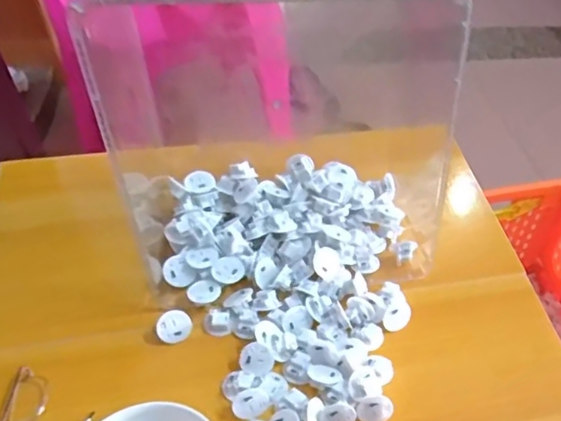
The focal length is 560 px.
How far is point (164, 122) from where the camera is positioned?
0.63m

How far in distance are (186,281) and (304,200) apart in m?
0.15

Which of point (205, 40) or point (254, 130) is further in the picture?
point (254, 130)

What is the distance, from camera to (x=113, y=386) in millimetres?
542

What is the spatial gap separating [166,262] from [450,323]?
306 millimetres

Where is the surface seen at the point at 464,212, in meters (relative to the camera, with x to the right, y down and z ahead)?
(0.220, 0.001, 0.642)

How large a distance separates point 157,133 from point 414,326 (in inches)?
13.36

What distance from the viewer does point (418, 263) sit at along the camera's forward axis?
60.0 centimetres

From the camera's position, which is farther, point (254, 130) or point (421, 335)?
point (254, 130)

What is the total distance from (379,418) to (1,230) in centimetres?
46.4

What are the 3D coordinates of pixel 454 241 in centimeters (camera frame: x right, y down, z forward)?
(21.1, 3.6, 64.7)

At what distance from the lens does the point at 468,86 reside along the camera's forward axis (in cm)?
198.3

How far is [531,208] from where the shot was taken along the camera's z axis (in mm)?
1040

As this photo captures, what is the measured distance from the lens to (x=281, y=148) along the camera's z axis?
689 mm

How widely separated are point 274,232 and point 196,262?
3.39 inches

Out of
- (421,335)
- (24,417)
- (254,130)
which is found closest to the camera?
(24,417)

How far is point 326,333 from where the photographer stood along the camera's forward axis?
54.6cm

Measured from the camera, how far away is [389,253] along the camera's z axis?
2.011 ft

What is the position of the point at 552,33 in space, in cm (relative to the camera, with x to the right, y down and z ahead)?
(99.7, -64.4, 201.1)

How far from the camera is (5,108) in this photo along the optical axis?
2.842ft

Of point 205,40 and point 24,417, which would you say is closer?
point 24,417

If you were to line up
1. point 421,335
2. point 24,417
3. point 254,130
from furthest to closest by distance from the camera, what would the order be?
1. point 254,130
2. point 421,335
3. point 24,417

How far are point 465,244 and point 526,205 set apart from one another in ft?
1.57
